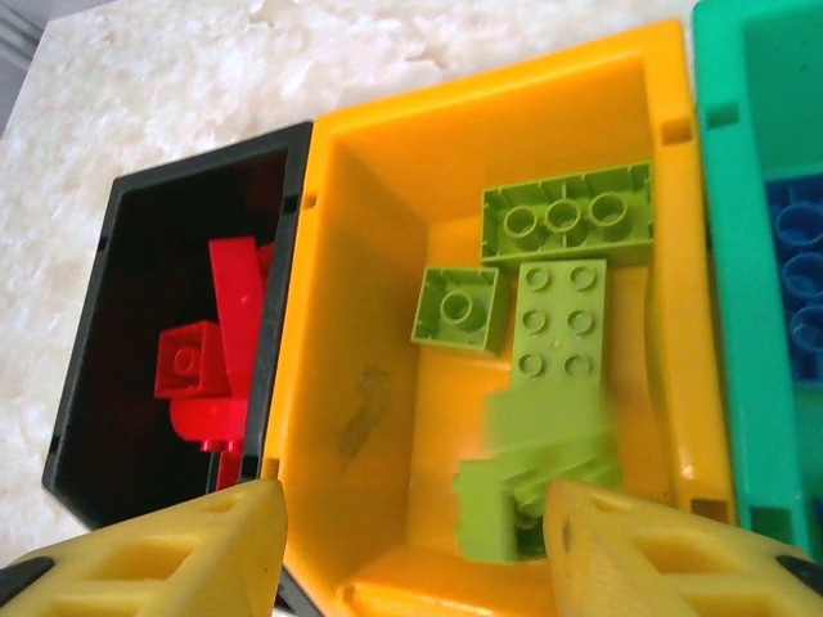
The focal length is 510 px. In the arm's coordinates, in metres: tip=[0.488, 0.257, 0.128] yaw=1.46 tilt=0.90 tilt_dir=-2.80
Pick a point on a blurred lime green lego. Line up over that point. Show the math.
Blurred lime green lego: at (526, 481)
Spot straight below the gripper: (531, 498)
Error right in the picture ≈ -0.002 m
Error up in the picture ≈ 0.005 m
Picture right, in the arm's axes = (cos(yaw), sin(yaw)) = (cos(1.46), sin(1.46)) = (0.111, 0.994)
Picture up, in the arm's axes = (-sin(yaw), cos(yaw)) = (-0.994, 0.111)
Move = error right * picture right + error up * picture up = -0.002 * (0.111, 0.994) + 0.005 * (-0.994, 0.111) = (-0.005, -0.001) m
New position = tip + move = (0.488, 0.257) + (-0.005, -0.001) = (0.483, 0.256) m
Distance to move = sqrt((-0.005)^2 + (-0.001)^2) = 0.005 m
Already lined up (within 0.02 m)? 0.005 < 0.02, so yes
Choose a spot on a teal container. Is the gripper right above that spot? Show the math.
Teal container: at (734, 259)
Spot straight below the gripper: (531, 498)
Error right in the picture ≈ 0.061 m
Error up in the picture ≈ 0.050 m
Picture right, in the arm's axes = (cos(yaw), sin(yaw)) = (cos(1.46), sin(1.46)) = (0.111, 0.994)
Picture up, in the arm's axes = (-sin(yaw), cos(yaw)) = (-0.994, 0.111)
Move = error right * picture right + error up * picture up = 0.061 * (0.111, 0.994) + 0.050 * (-0.994, 0.111) = (-0.043, 0.066) m
New position = tip + move = (0.488, 0.257) + (-0.043, 0.066) = (0.445, 0.323) m
Distance to move = sqrt((-0.043)^2 + 0.066^2) = 0.079 m
Lined up (within 0.02 m)? 0.079 >= 0.02, so no
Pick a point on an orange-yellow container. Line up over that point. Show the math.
Orange-yellow container: at (374, 259)
Spot straight below the gripper: (531, 498)
Error right in the picture ≈ -0.051 m
Error up in the picture ≈ 0.088 m
Picture right, in the arm's axes = (cos(yaw), sin(yaw)) = (cos(1.46), sin(1.46)) = (0.111, 0.994)
Picture up, in the arm's axes = (-sin(yaw), cos(yaw)) = (-0.994, 0.111)
Move = error right * picture right + error up * picture up = -0.051 * (0.111, 0.994) + 0.088 * (-0.994, 0.111) = (-0.093, -0.041) m
New position = tip + move = (0.488, 0.257) + (-0.093, -0.041) = (0.395, 0.216) m
Distance to move = sqrt((-0.093)^2 + (-0.041)^2) = 0.102 m
Already lined up (within 0.02 m)? 0.102 >= 0.02, so no
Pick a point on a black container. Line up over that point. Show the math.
Black container: at (143, 321)
Spot straight below the gripper: (531, 498)
Error right in the picture ≈ -0.173 m
Error up in the picture ≈ 0.077 m
Picture right, in the arm's axes = (cos(yaw), sin(yaw)) = (cos(1.46), sin(1.46)) = (0.111, 0.994)
Picture up, in the arm's axes = (-sin(yaw), cos(yaw)) = (-0.994, 0.111)
Move = error right * picture right + error up * picture up = -0.173 * (0.111, 0.994) + 0.077 * (-0.994, 0.111) = (-0.096, -0.163) m
New position = tip + move = (0.488, 0.257) + (-0.096, -0.163) = (0.392, 0.094) m
Distance to move = sqrt((-0.096)^2 + (-0.163)^2) = 0.189 m
Already lined up (within 0.02 m)? 0.189 >= 0.02, so no
